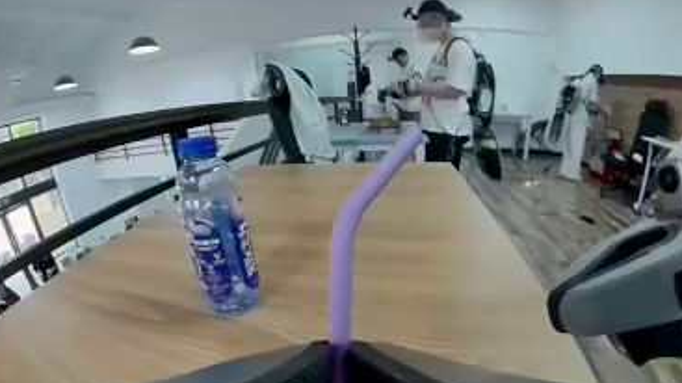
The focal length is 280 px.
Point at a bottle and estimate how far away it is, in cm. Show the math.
Position in the image: (210, 203)
Edge pixels: (185, 234), (244, 217)
Apparent size = √((244 − 185)² + (234 − 217)²) = 61 px
Real size ≈ 6.6 cm
Distance = focal length × real size / apparent size = 280 × 6.6 / 61 = 30.3 cm
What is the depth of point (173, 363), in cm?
25.7
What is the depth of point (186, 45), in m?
4.88
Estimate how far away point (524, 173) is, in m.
3.48
